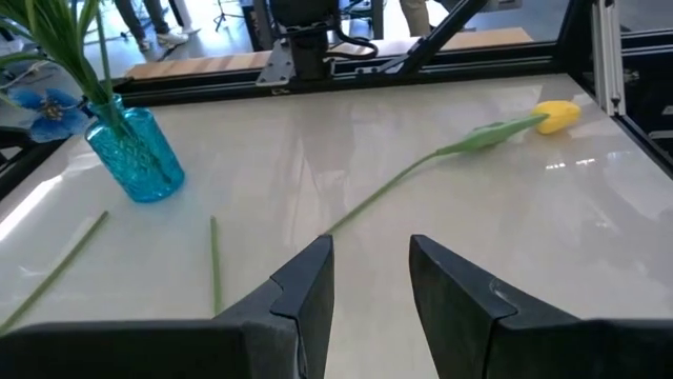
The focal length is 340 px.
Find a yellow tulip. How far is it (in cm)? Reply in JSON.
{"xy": [555, 116], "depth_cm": 35.6}
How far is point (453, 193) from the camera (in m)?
0.329
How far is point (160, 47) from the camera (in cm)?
324.8
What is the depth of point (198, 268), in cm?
29.9
